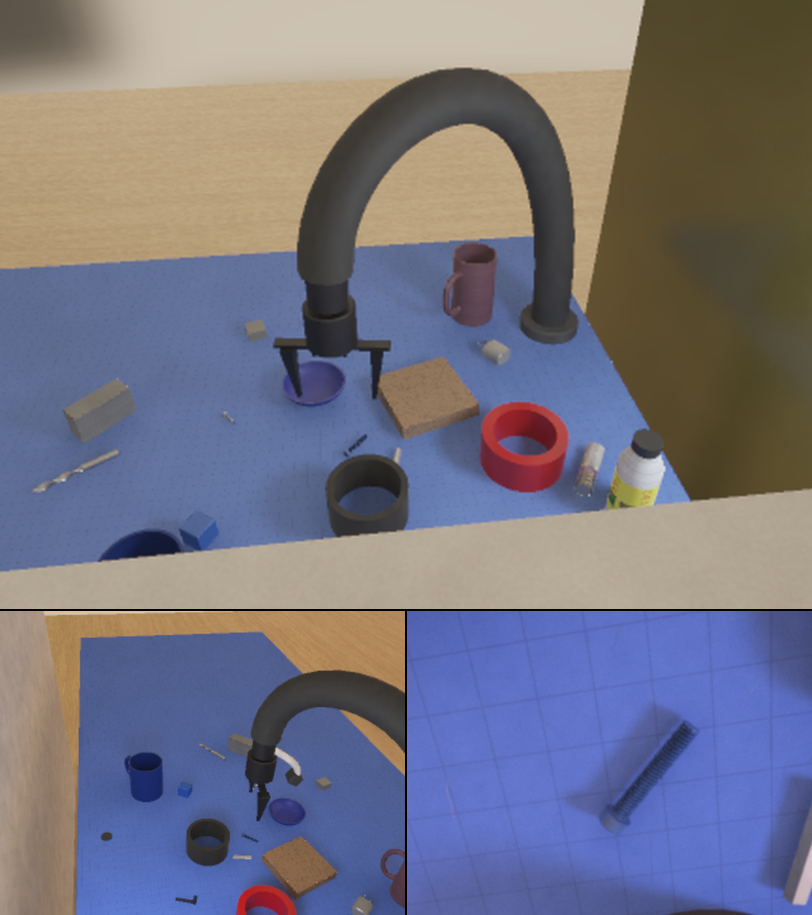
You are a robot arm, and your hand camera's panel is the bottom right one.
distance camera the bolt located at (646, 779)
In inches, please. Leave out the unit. 6.3
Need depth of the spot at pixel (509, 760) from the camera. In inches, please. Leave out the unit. 6.4
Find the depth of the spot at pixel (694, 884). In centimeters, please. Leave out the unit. 18.5
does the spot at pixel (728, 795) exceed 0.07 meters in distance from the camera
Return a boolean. True
